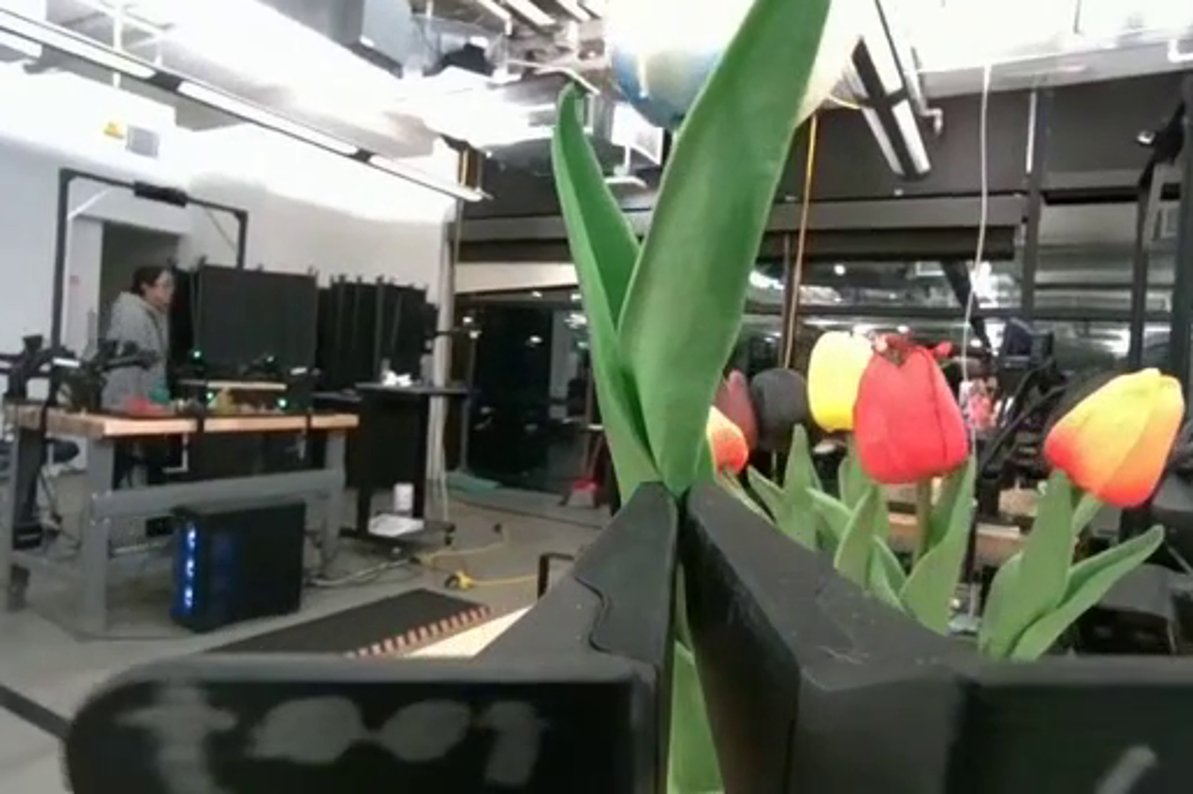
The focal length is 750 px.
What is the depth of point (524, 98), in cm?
444.4
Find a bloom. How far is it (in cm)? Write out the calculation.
Pixel: (1108, 443)
Edge pixels: (1087, 490), (1148, 368)
Apparent size = √((1148 − 1087)² + (490 − 368)²) = 136 px
True size ≈ 4.5 cm
Depth = focal length × true size / apparent size = 750 × 4.5 / 136 = 24.8 cm
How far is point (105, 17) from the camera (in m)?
3.671
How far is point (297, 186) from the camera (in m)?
4.707
